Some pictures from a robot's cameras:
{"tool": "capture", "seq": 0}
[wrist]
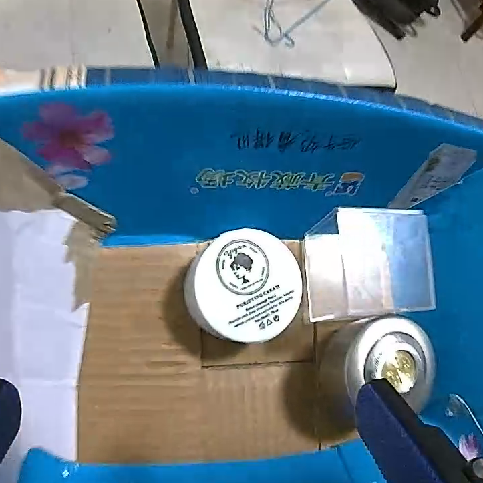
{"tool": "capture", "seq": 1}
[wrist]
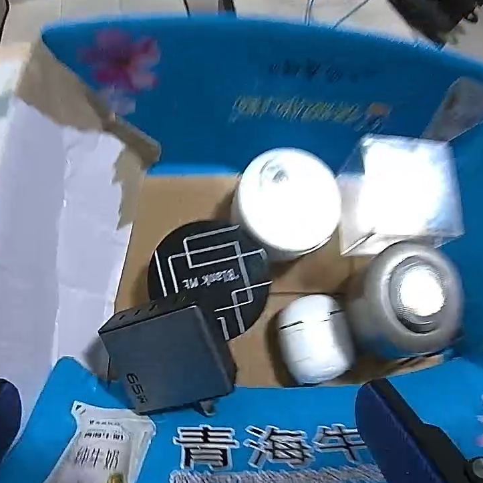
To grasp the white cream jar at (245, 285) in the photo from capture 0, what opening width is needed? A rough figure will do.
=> ~0.07 m
